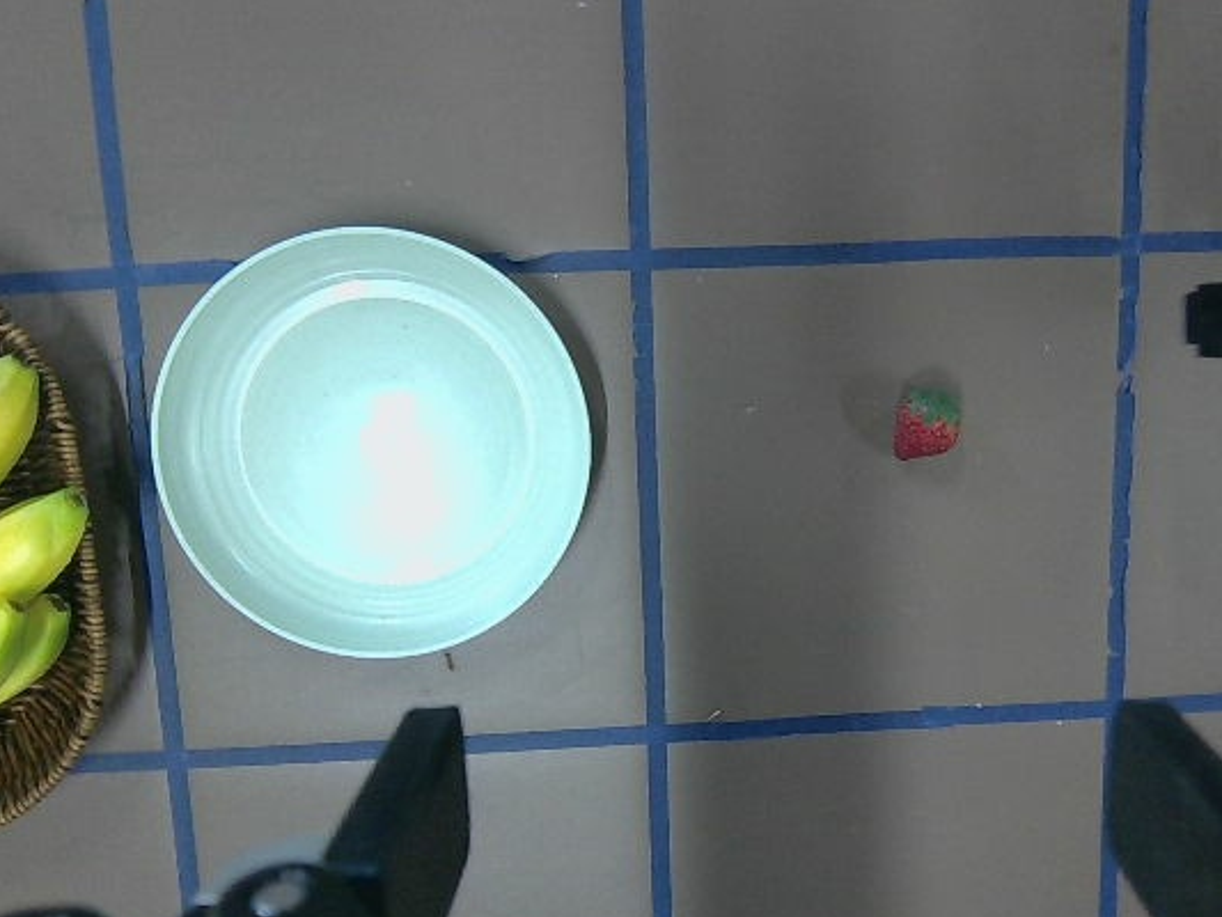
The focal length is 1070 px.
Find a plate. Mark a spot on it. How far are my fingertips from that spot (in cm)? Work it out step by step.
Where the fingertips would meet: at (785, 726), depth ≈ 15.9 cm
Plate: at (372, 445), depth ≈ 50.4 cm
Forward = object depth - fingertip depth = 50.4 - 15.9 = 34.5 cm
Right of the fingertips ≈ -16.9 cm
Down from the fingertips ≈ -4.8 cm
Total distance = √(forward² + right² + down²) = √(34.5² + (-16.9)² + (-4.8)²) = 38.7 cm
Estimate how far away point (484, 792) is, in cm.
54.2
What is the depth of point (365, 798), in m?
0.118
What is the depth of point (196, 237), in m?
0.492
